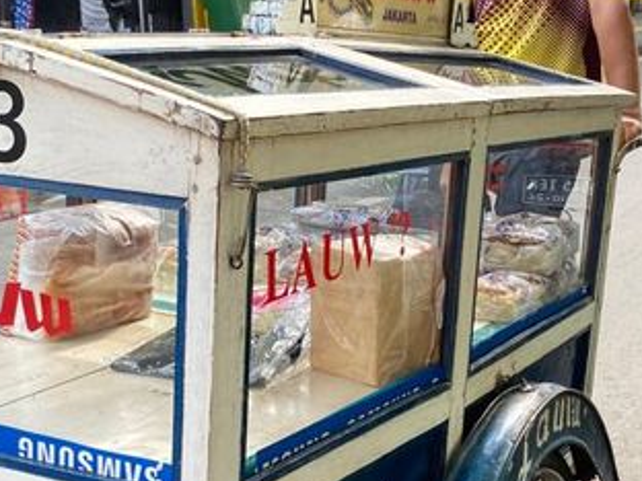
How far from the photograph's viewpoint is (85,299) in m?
2.06

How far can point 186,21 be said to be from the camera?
46.6 feet

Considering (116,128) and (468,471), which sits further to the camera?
(468,471)

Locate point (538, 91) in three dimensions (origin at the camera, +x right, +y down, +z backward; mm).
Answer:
(424, -291, -2207)

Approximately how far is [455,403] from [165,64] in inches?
30.2

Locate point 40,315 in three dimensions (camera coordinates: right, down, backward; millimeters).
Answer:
(-484, 129, -1999)

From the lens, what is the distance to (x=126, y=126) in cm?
143

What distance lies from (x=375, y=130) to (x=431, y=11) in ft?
4.15

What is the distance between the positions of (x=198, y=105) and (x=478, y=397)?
96 centimetres

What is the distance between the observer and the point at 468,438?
2.01 m

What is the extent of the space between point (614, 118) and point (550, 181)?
0.22 m

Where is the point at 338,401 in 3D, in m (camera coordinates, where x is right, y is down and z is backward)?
(0.03, 0.26, -1.83)

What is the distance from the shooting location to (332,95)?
65.6 inches

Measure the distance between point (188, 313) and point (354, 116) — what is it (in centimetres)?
36

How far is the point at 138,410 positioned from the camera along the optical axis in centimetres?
177

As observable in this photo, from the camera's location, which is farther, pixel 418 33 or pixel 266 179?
pixel 418 33

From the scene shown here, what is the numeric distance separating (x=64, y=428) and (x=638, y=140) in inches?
73.7

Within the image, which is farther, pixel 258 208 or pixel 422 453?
pixel 422 453

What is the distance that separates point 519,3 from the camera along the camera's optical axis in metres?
3.19

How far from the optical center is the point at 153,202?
1448 millimetres

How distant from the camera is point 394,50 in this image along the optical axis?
94.2 inches

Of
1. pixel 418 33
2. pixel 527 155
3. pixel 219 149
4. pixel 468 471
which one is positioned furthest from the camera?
pixel 418 33

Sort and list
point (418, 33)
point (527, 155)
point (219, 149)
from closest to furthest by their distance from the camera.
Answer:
1. point (219, 149)
2. point (527, 155)
3. point (418, 33)
